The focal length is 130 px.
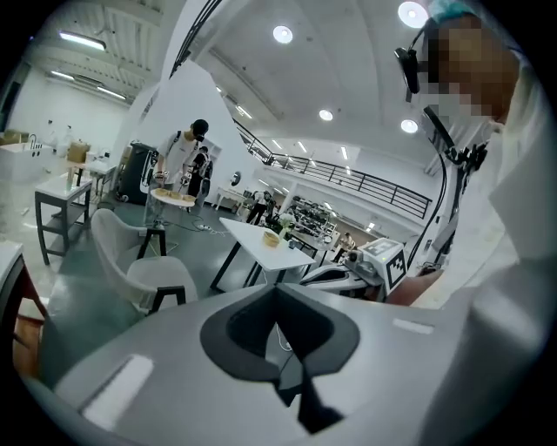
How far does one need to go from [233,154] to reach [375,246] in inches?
180.85

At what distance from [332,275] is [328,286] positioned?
4.3cm

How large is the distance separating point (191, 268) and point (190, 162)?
1334 millimetres

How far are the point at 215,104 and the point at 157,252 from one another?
3886mm

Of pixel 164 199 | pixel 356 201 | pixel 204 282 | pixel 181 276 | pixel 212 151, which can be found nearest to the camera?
pixel 181 276

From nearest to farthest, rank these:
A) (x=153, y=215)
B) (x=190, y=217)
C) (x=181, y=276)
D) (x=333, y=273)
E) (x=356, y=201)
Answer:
1. (x=333, y=273)
2. (x=181, y=276)
3. (x=153, y=215)
4. (x=190, y=217)
5. (x=356, y=201)

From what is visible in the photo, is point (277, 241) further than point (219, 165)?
No

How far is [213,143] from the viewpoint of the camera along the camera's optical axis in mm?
3257

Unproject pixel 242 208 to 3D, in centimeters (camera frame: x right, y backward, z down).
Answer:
(-122.1, -471.7, -43.6)

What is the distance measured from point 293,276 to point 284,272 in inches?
48.48

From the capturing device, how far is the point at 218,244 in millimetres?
2114

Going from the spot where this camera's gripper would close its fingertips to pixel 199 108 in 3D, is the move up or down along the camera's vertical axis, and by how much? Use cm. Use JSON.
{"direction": "up", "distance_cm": 295.9}

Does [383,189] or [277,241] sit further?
[383,189]

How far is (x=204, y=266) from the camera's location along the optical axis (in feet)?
4.718

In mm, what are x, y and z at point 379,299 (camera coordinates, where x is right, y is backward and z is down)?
(169, -161, 128)

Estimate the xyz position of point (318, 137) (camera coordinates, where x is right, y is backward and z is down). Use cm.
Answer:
(170.0, -462.2, -334.5)

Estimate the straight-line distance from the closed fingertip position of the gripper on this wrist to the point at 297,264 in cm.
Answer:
84.4

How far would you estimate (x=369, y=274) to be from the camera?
7.16 inches

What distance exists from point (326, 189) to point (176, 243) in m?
4.661

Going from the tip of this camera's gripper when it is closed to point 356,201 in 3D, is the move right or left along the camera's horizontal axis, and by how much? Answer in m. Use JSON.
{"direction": "right", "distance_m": 2.687}

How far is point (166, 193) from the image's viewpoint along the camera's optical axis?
3.657 feet

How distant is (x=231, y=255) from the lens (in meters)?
1.099

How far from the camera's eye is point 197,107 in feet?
8.008

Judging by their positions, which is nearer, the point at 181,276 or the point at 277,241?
the point at 181,276

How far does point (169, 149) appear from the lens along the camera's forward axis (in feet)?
3.780

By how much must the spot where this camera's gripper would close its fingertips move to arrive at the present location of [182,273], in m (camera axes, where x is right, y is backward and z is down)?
(-0.589, -0.575, 0.280)

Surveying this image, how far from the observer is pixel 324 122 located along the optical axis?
4.272 m
